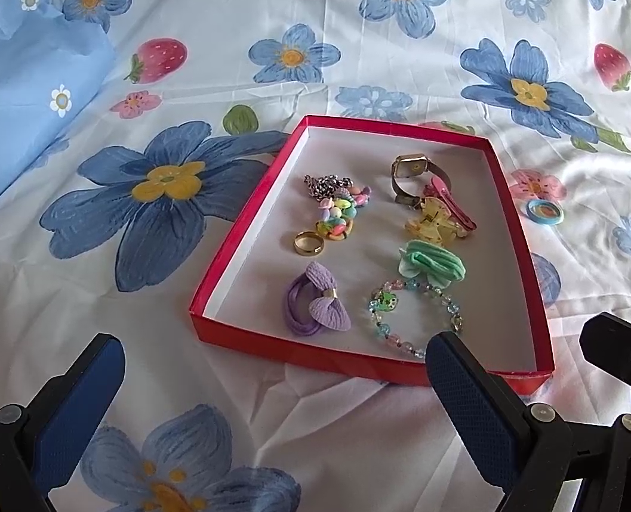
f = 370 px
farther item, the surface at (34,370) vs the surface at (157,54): the surface at (157,54)
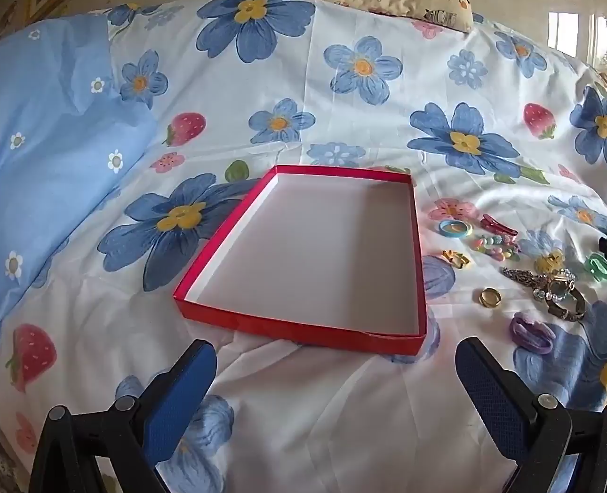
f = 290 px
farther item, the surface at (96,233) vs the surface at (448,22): the surface at (448,22)
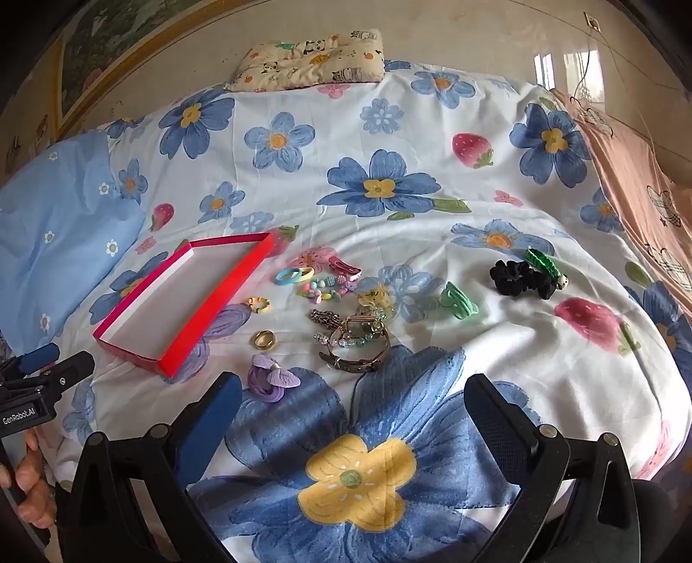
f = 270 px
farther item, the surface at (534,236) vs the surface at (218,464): the surface at (534,236)
